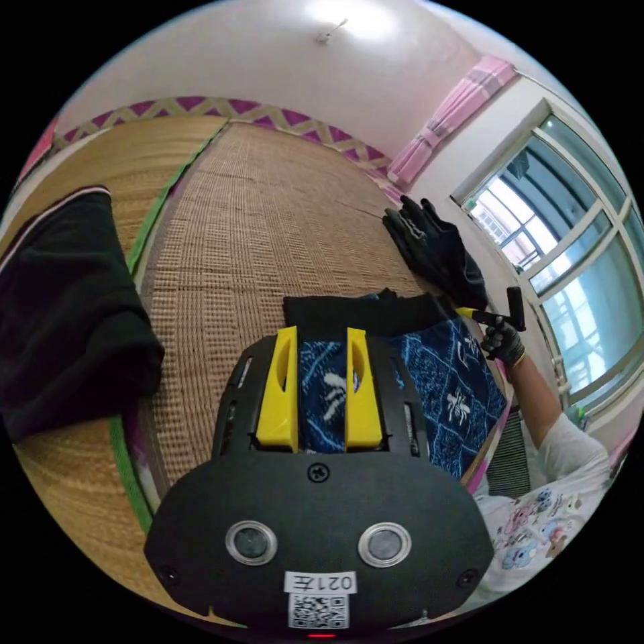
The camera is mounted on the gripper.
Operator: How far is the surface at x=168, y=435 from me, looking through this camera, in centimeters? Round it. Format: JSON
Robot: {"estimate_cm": 13}
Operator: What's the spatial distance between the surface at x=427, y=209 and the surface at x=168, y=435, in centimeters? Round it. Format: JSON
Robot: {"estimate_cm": 76}
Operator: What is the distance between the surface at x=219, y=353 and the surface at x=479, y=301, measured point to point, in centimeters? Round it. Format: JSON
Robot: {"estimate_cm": 84}
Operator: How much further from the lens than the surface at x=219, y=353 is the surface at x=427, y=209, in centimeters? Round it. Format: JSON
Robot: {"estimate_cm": 28}
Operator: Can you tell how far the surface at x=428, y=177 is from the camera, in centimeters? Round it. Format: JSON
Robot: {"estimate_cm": 132}
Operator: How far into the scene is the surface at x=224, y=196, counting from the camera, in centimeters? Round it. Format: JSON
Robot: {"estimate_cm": 32}
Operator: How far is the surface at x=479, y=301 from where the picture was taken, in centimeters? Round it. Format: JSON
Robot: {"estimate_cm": 59}
